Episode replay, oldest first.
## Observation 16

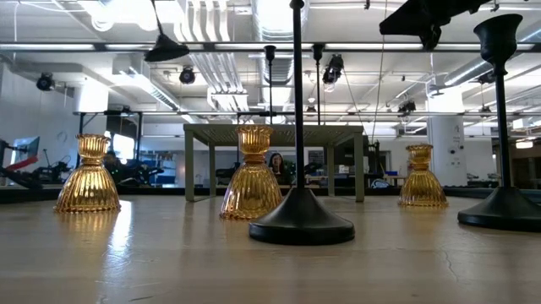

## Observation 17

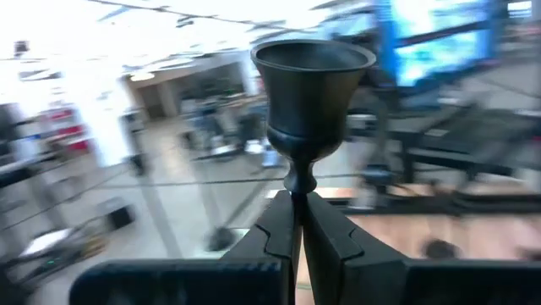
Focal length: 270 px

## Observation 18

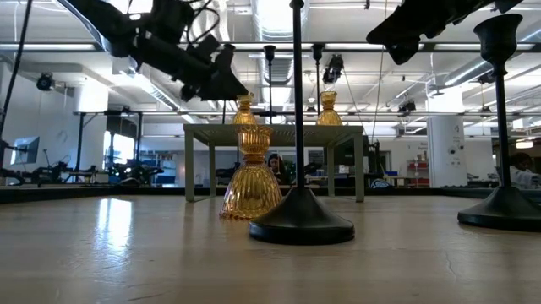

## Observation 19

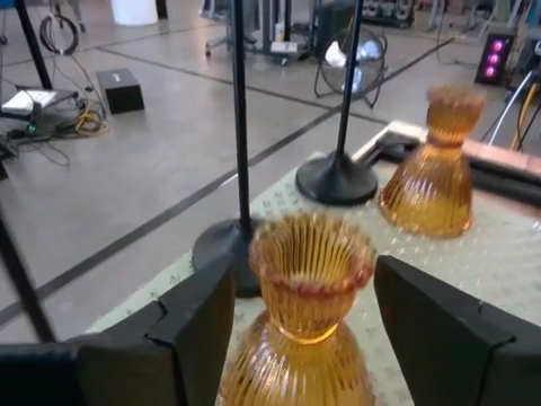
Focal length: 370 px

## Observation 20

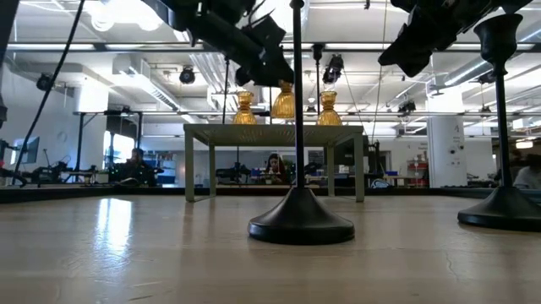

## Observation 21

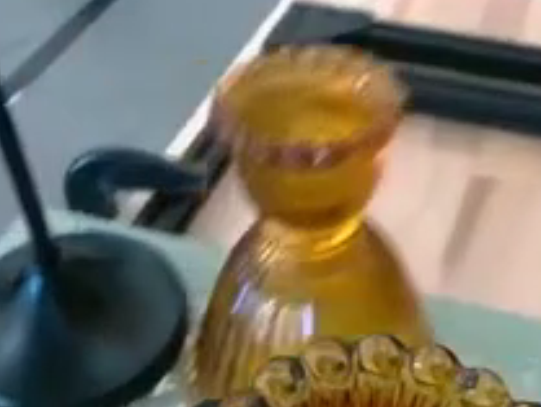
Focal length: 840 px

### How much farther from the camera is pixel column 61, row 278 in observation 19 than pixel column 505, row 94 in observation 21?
1.01 metres

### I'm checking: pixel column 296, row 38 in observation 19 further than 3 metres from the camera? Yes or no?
yes

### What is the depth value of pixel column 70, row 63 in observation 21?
2.24 metres

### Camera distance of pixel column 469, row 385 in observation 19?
0.06 metres

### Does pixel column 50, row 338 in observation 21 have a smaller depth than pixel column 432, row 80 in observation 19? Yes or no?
yes

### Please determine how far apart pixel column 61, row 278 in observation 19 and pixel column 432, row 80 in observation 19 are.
3.78 metres

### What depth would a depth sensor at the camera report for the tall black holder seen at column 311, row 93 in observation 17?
0.08 metres

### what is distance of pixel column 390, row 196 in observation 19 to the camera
0.27 metres

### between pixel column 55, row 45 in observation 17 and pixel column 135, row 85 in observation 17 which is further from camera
pixel column 135, row 85 in observation 17

